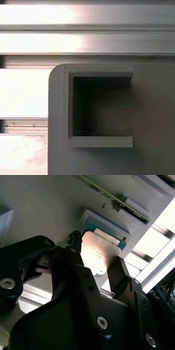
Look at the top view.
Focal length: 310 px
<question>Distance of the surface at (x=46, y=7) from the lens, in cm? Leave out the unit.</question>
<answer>20.3</answer>
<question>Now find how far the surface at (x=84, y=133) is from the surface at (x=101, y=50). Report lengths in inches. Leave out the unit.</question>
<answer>2.1</answer>
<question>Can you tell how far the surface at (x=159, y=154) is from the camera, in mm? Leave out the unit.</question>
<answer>178</answer>
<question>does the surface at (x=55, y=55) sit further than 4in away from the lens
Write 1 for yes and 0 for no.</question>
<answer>1</answer>
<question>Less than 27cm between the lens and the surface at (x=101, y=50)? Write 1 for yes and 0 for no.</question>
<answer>1</answer>
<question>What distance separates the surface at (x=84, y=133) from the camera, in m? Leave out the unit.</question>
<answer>0.180</answer>
